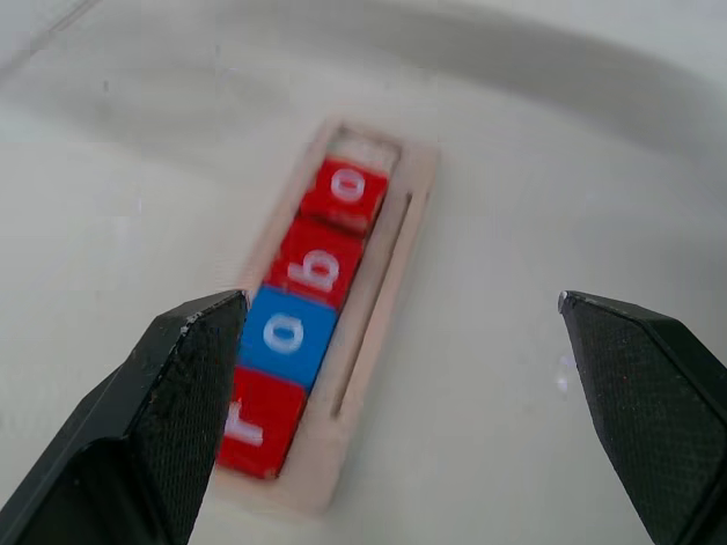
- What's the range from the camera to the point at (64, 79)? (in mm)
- 226 millimetres.
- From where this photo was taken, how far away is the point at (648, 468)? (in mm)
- 71 millimetres.
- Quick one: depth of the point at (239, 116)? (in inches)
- 8.9 inches.
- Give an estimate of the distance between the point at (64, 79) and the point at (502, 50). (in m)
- 0.243 metres.
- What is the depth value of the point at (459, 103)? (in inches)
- 9.7 inches.
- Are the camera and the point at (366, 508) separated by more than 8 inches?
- Nope.
